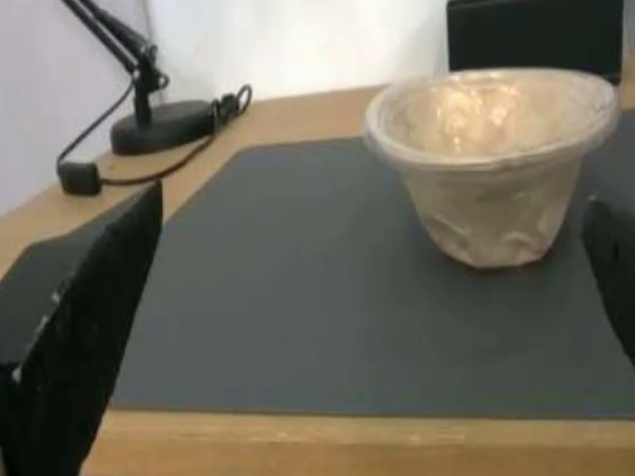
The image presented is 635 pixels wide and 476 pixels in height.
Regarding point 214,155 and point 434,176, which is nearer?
point 434,176

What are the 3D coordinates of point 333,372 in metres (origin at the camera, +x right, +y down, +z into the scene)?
(0.008, 0.051, 0.279)

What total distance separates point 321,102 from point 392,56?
12.6 cm

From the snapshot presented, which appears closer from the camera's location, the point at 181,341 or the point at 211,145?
the point at 181,341

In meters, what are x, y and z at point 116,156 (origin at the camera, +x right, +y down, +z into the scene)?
(-0.268, -0.082, 0.731)

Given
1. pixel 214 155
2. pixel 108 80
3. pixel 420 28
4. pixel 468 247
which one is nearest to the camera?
pixel 468 247

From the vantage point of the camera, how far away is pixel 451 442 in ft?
0.757

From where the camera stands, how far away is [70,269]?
0.094 m

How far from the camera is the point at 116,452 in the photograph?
0.929 ft

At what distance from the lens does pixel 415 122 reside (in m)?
0.394

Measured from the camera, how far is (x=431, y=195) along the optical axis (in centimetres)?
29.2

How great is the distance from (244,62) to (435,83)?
524 mm

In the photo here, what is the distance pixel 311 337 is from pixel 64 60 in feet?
2.769

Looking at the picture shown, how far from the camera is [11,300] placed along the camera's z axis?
0.089 m

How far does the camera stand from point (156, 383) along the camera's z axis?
29.8cm

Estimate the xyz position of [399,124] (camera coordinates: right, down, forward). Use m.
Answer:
(0.057, -0.059, 0.377)

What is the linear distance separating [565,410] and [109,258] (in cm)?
19.9

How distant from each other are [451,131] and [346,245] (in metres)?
0.103

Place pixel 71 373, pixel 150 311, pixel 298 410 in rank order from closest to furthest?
pixel 71 373 < pixel 298 410 < pixel 150 311

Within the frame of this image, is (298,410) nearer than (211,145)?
Yes

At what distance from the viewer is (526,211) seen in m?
0.287

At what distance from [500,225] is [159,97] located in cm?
75.3

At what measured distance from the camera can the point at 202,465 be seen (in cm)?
27.0
